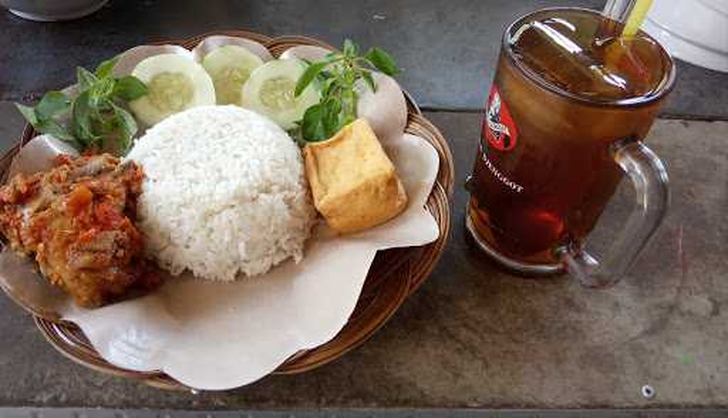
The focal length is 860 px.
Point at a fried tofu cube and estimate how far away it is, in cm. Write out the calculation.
Position in the image: (353, 179)
Opposite edges: (332, 137), (376, 225)
Span in the image = √((376 − 332)² + (225 − 137)²) = 98 px
True span ≈ 5.5 cm
Distance = focal length × true span / span in the image = 860 × 5.5 / 98 = 48.3 cm
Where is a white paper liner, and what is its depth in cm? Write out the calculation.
Position in the image: (259, 303)
Opposite edges: (108, 360), (432, 218)
Span in the image = √((432 − 108)² + (360 − 218)²) = 354 px
True span ≈ 18.5 cm
Distance = focal length × true span / span in the image = 860 × 18.5 / 354 = 44.9 cm
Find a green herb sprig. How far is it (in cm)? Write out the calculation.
Position in the image: (90, 110)
Opposite edges: (29, 122), (147, 91)
Span in the image = √((147 − 29)² + (122 − 91)²) = 122 px
True span ≈ 7.4 cm
Distance = focal length × true span / span in the image = 860 × 7.4 / 122 = 52.2 cm
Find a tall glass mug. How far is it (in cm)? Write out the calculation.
Position in the image: (568, 145)
Opposite edges: (545, 273), (593, 12)
Span in the image = √((593 − 545)² + (273 − 12)²) = 265 px
True span ≈ 13.8 cm
Distance = focal length × true span / span in the image = 860 × 13.8 / 265 = 44.8 cm
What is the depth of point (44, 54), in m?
0.65
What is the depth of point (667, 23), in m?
0.68
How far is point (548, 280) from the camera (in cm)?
50.2
